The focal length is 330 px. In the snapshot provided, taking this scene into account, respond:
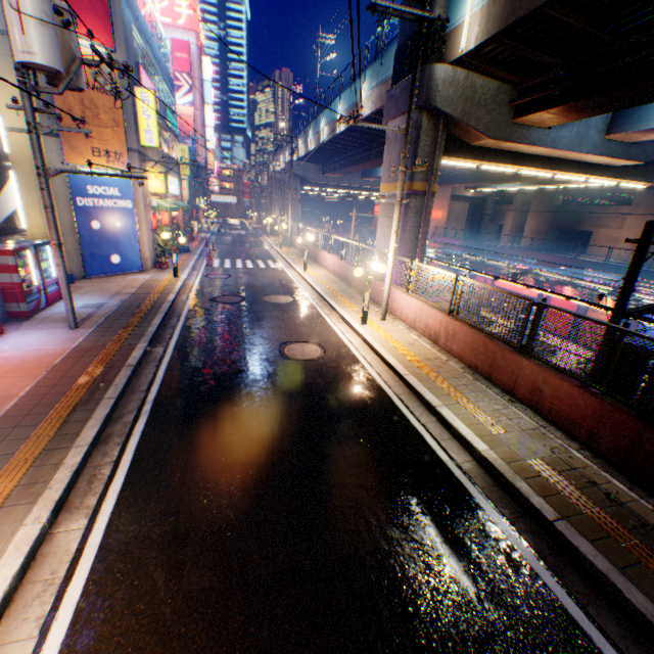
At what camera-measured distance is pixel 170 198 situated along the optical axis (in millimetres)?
25375

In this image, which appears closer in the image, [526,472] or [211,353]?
[526,472]

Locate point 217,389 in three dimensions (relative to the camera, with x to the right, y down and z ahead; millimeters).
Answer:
(-2445, 1399, 7277)

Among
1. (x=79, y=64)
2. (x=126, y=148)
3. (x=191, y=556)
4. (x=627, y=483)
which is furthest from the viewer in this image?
(x=126, y=148)

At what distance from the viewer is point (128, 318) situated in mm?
10547

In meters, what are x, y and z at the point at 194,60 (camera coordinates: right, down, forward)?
(-21.49, -43.22, 53.09)

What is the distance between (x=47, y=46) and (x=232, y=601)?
10.4m

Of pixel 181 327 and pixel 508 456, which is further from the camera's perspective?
pixel 181 327

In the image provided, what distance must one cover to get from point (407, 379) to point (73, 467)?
6.48 m

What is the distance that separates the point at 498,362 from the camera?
769cm

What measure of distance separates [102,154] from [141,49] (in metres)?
8.80

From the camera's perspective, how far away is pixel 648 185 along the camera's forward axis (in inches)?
771

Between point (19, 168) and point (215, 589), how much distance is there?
16748 mm

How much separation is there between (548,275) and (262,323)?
18138 mm

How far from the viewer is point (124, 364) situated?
7.66 meters

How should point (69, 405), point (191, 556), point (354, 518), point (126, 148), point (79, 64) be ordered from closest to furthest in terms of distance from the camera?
point (191, 556), point (354, 518), point (69, 405), point (79, 64), point (126, 148)

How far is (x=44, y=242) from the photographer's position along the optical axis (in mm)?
10781

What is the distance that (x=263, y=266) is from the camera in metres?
22.4

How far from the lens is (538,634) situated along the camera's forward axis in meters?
3.34

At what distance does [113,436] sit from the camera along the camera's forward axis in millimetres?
5621

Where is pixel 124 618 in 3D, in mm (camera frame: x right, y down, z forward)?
(-2003, 2880, 3229)

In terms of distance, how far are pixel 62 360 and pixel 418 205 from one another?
46.3 ft

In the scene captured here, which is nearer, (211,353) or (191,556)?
(191,556)
